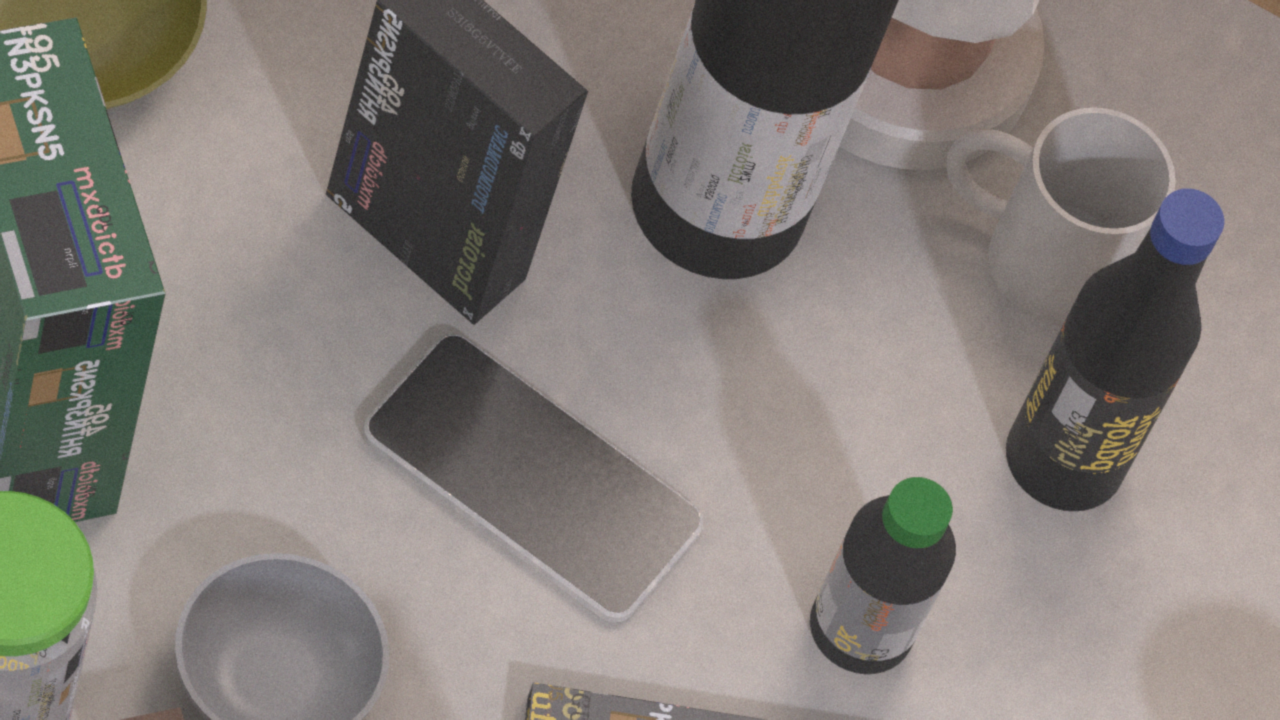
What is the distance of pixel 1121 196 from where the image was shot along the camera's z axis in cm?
277.1

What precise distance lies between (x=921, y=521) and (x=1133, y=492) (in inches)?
8.11

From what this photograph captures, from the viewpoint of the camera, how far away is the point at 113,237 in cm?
245.2

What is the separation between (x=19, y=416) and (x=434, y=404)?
0.809 feet

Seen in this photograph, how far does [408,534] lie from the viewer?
8.683 ft

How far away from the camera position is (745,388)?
2.719 meters

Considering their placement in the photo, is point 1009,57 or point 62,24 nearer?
point 62,24

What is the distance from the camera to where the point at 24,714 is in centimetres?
248.3

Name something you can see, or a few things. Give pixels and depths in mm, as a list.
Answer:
- mug (1067, 203): 2798 mm

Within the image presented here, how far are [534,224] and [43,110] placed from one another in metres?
0.288

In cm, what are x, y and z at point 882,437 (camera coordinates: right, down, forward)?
(11.7, 3.7, 271.9)

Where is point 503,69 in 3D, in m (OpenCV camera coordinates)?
(-0.062, -0.133, 2.572)

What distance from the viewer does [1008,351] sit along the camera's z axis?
2.756 m

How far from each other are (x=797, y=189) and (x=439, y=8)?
21.2 centimetres

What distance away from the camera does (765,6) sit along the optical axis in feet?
8.358

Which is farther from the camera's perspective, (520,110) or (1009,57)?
(1009,57)

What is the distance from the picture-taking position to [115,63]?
2.738 meters
